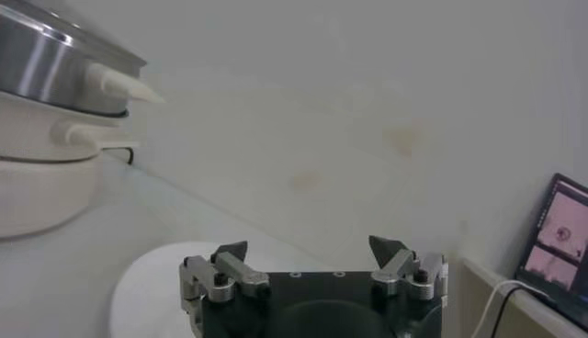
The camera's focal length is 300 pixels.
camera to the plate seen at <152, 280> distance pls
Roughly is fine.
33cm.

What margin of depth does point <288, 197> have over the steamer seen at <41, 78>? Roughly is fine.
43cm.

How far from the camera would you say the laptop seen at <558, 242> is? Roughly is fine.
66cm.

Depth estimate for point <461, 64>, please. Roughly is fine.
65cm.

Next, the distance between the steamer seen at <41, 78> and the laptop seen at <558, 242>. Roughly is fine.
91cm.

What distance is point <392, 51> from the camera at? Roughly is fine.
64cm.

